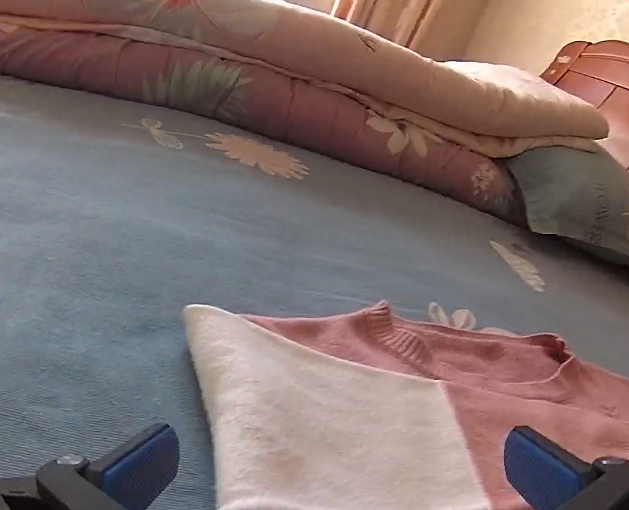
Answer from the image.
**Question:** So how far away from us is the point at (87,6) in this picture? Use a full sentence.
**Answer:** Looking through the camera, the point at (87,6) is about 66.7 cm away.

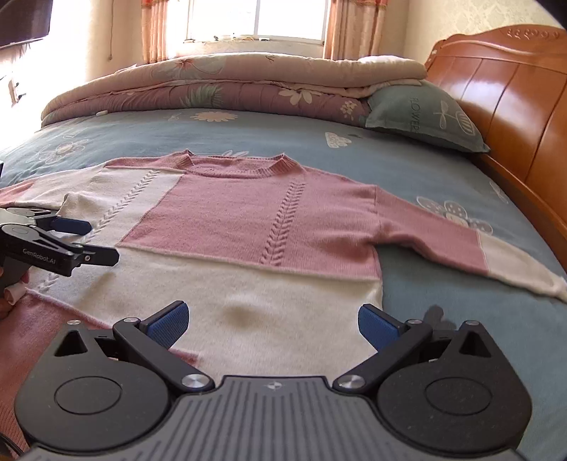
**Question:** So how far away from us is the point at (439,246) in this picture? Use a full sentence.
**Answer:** Looking through the camera, the point at (439,246) is about 29.4 cm away.

